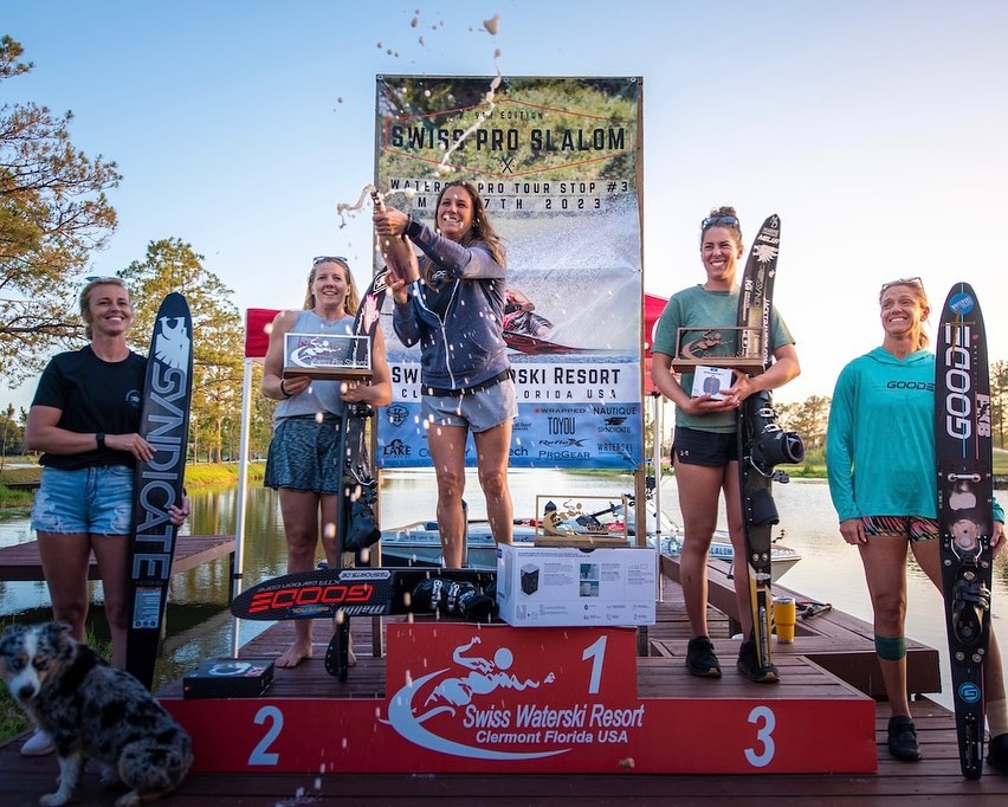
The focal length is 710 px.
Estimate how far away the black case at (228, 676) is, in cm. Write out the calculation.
Edges: (182, 679), (273, 678)
True size ≈ 29.9 cm
Apparent size = √((273 − 182)² + (679 − 678)²) = 91 px
Distance from the camera = focal length × true size / apparent size = 710 × 29.9 / 91 = 233.3 cm
